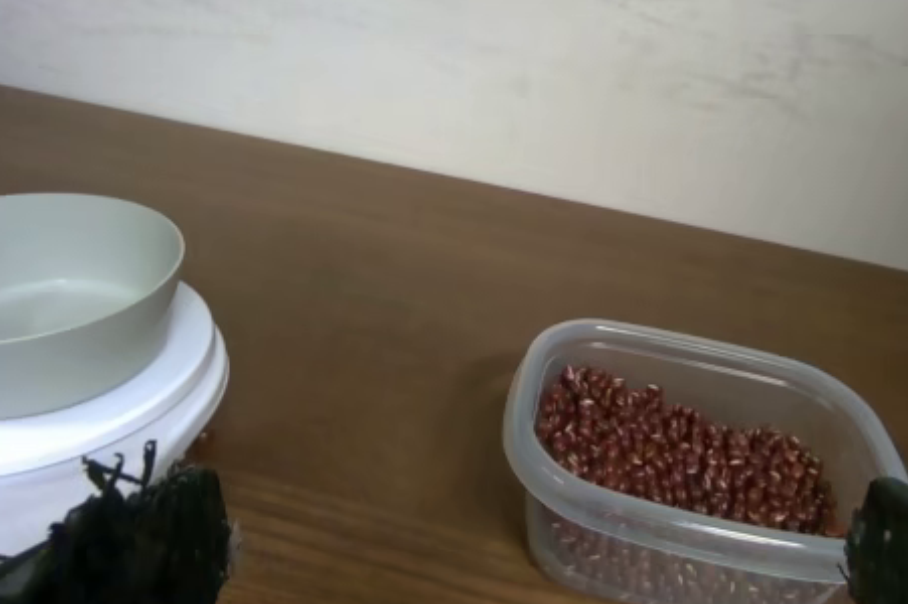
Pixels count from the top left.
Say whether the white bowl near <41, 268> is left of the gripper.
yes
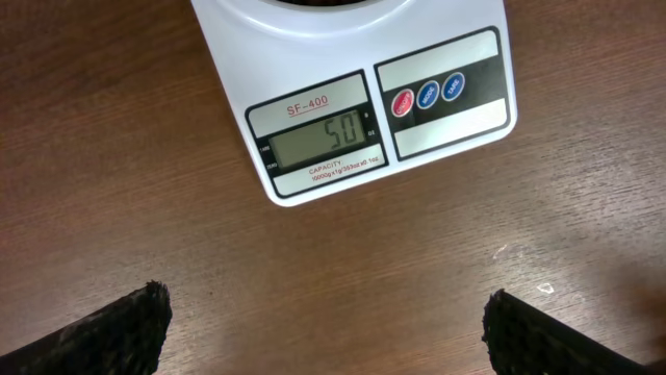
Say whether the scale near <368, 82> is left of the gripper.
no
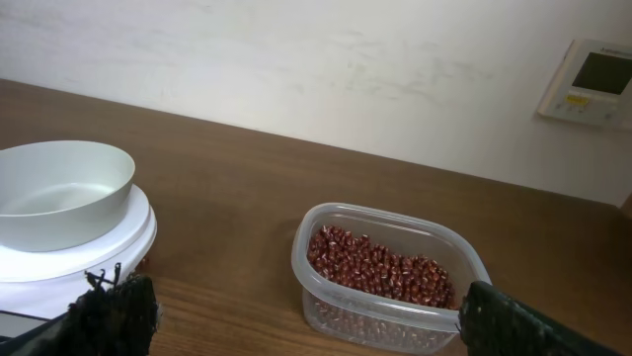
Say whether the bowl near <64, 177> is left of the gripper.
yes
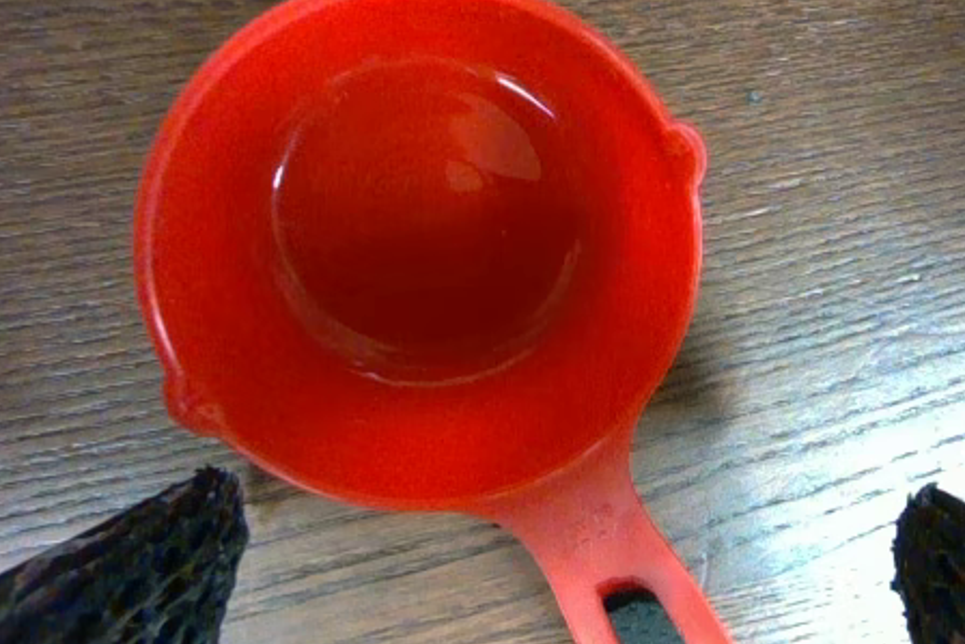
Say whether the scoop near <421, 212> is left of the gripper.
yes
